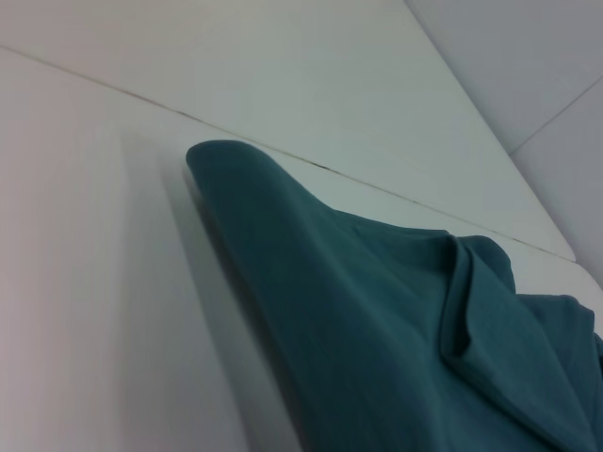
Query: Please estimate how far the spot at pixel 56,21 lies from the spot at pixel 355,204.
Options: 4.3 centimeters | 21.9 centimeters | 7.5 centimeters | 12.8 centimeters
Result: 21.9 centimeters
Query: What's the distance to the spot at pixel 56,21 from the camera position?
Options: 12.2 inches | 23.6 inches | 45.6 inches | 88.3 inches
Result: 12.2 inches
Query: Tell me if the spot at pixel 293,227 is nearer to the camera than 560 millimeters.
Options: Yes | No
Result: Yes
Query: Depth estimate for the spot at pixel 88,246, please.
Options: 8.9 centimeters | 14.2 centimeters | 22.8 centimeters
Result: 22.8 centimeters
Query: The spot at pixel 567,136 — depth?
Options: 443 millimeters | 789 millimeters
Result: 789 millimeters
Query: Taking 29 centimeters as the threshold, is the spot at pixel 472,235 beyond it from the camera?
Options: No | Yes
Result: Yes
